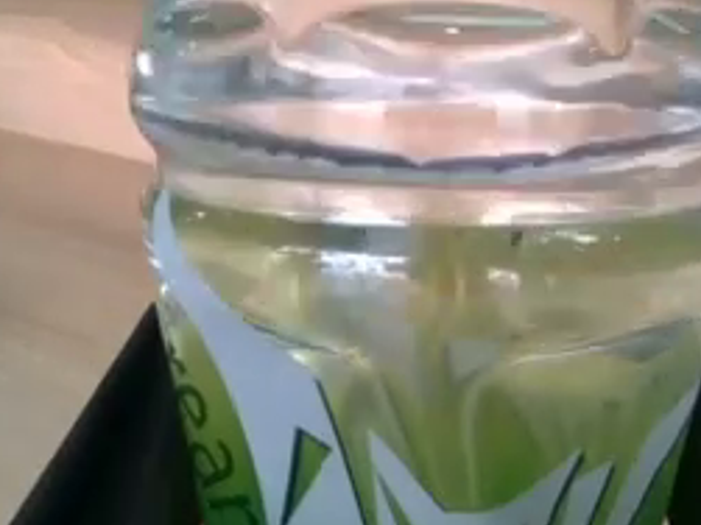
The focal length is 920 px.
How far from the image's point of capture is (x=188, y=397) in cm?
9.7

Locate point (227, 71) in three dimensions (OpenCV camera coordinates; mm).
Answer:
(-11, -18, 89)

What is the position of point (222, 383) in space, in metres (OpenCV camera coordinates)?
(-0.013, 0.012, 0.092)

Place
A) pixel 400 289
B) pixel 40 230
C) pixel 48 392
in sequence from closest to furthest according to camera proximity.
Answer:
1. pixel 400 289
2. pixel 48 392
3. pixel 40 230

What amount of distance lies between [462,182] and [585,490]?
0.111 feet

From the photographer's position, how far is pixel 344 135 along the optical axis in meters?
0.086

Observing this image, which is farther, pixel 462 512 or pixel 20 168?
pixel 20 168

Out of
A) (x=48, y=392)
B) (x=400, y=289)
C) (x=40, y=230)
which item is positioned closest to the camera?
(x=400, y=289)

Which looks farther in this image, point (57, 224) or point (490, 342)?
point (57, 224)

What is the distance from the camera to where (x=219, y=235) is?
0.089 m

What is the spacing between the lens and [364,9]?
0.282ft

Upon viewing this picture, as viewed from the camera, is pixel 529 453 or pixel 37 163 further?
pixel 37 163

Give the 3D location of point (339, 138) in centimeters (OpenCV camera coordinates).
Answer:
(-0.1, -1.1, 8.6)

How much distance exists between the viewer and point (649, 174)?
0.087 metres

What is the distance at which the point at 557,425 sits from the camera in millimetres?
88

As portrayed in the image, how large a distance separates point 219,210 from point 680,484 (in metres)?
0.063

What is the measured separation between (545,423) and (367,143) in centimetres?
3.2

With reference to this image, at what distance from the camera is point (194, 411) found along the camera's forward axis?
3.82 inches

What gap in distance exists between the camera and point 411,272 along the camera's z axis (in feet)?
0.277

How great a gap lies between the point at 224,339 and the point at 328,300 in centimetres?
1.2

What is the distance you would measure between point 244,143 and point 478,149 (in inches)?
0.87

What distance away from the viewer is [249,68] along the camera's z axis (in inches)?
3.47
